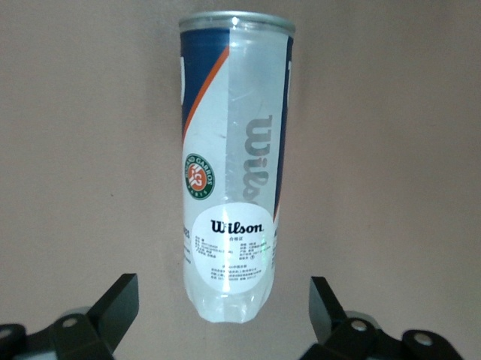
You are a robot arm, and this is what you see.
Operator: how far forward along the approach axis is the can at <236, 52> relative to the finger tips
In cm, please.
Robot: Approximately 0.9 cm.
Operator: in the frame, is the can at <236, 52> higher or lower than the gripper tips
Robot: Higher.
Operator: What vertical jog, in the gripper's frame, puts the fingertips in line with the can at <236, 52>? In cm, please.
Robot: Up 13.4 cm.
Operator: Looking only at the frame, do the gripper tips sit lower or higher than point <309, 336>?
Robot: Higher.
